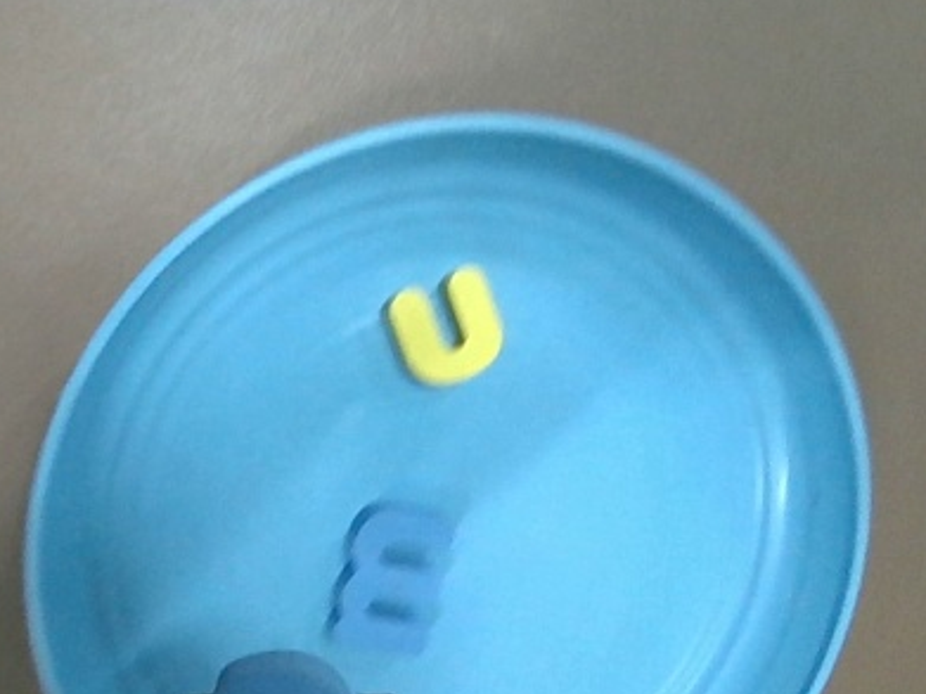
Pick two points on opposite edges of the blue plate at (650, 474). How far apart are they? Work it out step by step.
Real size ≈ 18.8 cm
Opposite edges: (54, 415), (864, 524)
Size in pixels = √((864 - 54)² + (524 - 415)²) = 817 px
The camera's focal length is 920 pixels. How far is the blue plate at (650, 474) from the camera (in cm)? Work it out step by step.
Distance from the camera = focal length · real size / size in pixels = 920 · 18.8 / 817 = 21.2 cm
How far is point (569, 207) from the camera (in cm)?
20.5
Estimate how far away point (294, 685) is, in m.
0.14
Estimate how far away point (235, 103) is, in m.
0.20
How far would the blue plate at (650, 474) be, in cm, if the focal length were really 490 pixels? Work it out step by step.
Distance from the camera = focal length · real size / size in pixels = 490 · 18.8 / 817 = 11.3 cm
